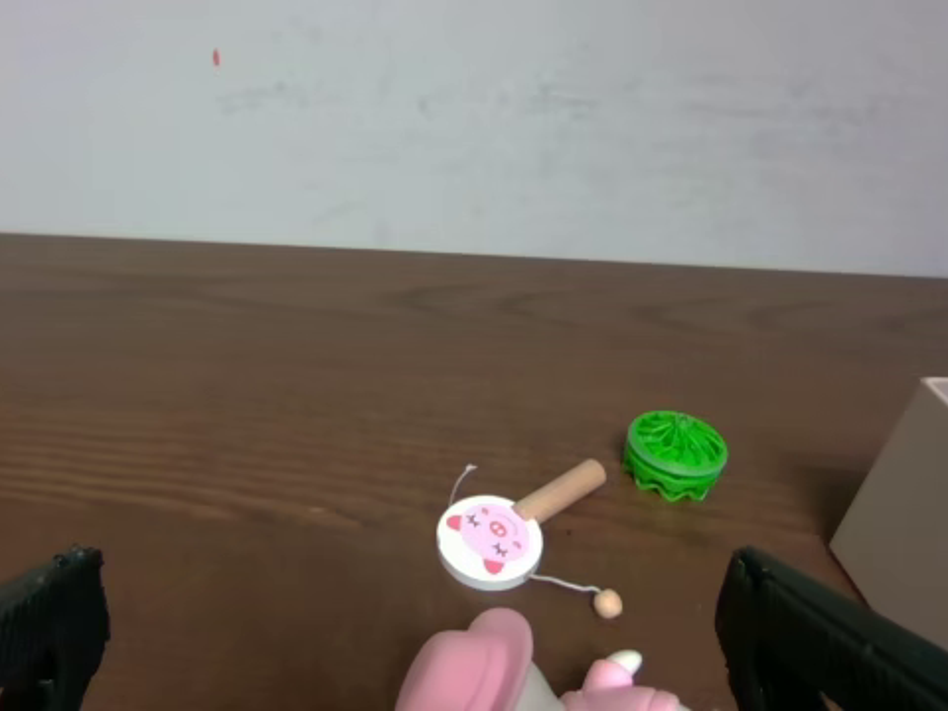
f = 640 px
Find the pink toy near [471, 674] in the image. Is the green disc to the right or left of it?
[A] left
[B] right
B
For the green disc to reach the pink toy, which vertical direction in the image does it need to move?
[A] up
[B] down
B
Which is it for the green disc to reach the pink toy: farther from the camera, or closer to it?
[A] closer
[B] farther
A
